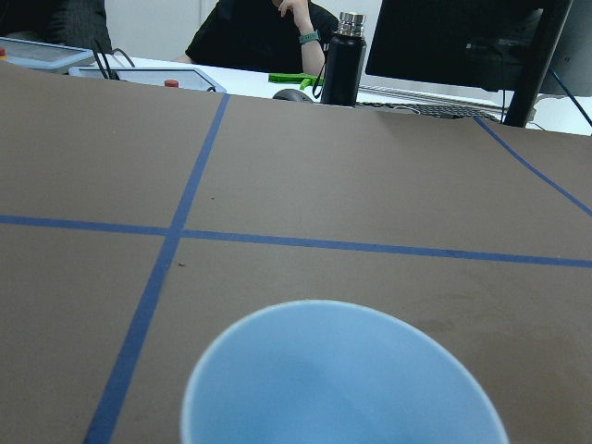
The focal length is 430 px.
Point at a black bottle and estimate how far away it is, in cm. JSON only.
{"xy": [348, 43], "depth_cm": 75.4}
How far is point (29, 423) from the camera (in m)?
0.180
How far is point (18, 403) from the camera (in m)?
0.187
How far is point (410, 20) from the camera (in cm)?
70.8
